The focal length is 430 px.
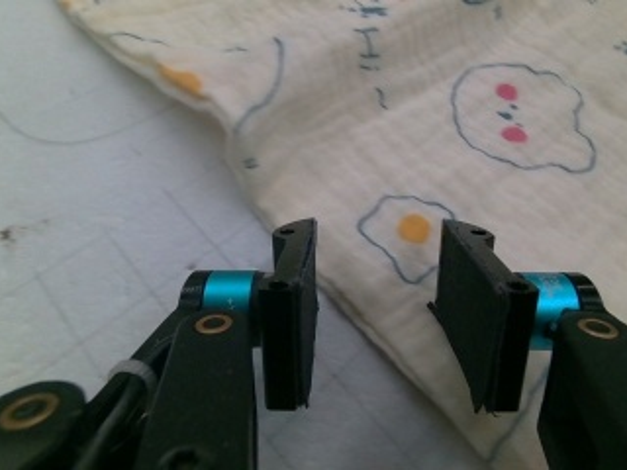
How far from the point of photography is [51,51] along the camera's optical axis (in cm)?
16.5

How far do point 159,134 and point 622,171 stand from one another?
0.155m

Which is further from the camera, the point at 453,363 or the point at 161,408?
the point at 453,363

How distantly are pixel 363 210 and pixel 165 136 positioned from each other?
7.0 cm

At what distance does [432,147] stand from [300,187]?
47 millimetres

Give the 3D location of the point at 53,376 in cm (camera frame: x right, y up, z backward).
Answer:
(-6.1, -3.3, -10.3)

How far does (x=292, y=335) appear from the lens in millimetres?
73

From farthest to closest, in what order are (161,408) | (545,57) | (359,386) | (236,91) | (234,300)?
(545,57) → (236,91) → (359,386) → (234,300) → (161,408)

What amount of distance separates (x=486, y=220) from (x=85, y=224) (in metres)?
0.118

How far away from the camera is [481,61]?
6.50 inches

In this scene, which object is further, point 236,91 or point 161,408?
point 236,91

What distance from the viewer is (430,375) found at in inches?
4.02

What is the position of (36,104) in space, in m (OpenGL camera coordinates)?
(-0.095, 0.045, -0.150)

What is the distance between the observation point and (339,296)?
11.3 centimetres

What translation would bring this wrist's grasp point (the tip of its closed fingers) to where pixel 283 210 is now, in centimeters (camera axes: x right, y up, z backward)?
(-2.5, 1.5, -1.3)

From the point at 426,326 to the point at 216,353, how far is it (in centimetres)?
6.3

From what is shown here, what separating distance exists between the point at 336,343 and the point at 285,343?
0.119 ft

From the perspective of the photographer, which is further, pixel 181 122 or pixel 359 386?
pixel 181 122

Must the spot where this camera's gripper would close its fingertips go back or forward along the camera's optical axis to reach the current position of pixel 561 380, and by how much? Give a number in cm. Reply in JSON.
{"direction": "back", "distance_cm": 4.9}

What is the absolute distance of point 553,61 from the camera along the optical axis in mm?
166

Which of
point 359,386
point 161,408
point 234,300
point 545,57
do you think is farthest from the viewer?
point 545,57

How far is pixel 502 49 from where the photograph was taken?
17.0 centimetres

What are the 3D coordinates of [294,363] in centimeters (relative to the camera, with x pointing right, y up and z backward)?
(-0.3, -2.2, -7.4)

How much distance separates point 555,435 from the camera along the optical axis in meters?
0.065

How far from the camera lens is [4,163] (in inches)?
5.38

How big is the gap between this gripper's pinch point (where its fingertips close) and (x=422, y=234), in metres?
0.020

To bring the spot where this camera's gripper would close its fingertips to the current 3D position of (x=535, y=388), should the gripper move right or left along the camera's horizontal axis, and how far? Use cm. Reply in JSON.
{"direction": "right", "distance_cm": 3.0}
